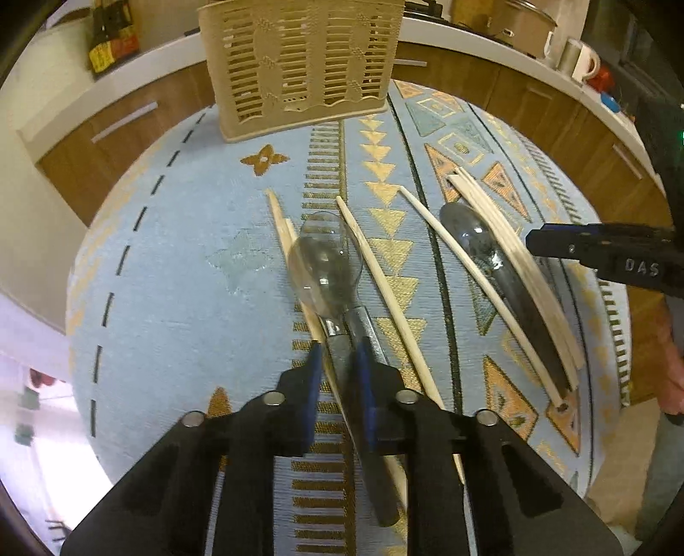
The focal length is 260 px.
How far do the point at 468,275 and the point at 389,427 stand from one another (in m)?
0.127

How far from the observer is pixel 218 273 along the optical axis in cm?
15.3

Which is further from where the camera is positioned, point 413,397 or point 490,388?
point 490,388

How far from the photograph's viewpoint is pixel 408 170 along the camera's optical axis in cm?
20.5

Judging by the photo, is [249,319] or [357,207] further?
[357,207]

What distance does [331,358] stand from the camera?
0.431 ft

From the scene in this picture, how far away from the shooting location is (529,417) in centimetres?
11.9

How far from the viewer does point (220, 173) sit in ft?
0.638

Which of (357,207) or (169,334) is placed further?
(357,207)

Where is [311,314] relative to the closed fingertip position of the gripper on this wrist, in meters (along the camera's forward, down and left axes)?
(0.012, -0.018, 0.016)

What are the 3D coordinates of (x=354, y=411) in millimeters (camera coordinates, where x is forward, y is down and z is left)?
(118, 63, -6)

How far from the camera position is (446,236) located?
0.561 ft

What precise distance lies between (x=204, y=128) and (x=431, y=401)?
1.064ft

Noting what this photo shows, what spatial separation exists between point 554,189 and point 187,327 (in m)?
0.389

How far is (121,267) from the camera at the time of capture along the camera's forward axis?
15.0 cm

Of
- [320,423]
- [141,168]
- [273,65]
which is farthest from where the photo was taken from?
[141,168]

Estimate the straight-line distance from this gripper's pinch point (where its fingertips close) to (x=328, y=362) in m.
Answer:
0.009

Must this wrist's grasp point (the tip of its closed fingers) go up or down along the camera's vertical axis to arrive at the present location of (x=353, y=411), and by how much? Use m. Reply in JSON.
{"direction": "down", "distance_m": 0.028}

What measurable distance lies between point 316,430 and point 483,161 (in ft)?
0.925

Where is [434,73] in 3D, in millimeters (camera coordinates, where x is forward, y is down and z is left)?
(384, -430, -191)

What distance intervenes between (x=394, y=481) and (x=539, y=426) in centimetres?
10.4

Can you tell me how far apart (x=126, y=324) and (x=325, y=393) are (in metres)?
0.140

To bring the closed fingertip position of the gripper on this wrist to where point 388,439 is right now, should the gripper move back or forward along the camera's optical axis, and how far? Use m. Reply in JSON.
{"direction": "back", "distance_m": 0.066}

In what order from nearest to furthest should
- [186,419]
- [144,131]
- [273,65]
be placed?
[186,419] < [273,65] < [144,131]

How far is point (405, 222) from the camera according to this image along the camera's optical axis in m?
0.178

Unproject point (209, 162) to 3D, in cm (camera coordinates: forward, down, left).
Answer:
(20.2, -11.2, 12.3)

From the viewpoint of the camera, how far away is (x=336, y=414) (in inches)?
4.78
